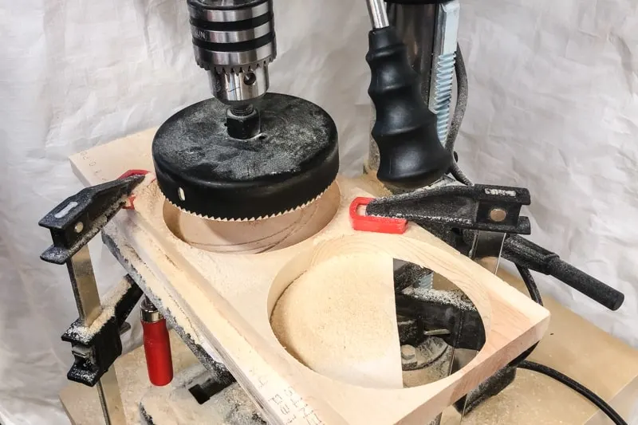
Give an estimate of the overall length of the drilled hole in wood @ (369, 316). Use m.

Tip to tip, the drilled hole in wood @ (369, 316) measures about 0.130 meters.

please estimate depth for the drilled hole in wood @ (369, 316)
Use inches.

Looking through the camera, the drilled hole in wood @ (369, 316) is about 20.5 inches away.

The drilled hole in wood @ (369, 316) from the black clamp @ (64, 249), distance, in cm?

As the crow flies, the drilled hole in wood @ (369, 316) to the black clamp @ (64, 249) is 17.8 centimeters.

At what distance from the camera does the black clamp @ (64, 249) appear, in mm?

In camera coordinates, the black clamp @ (64, 249) has a depth of 503 millimeters.

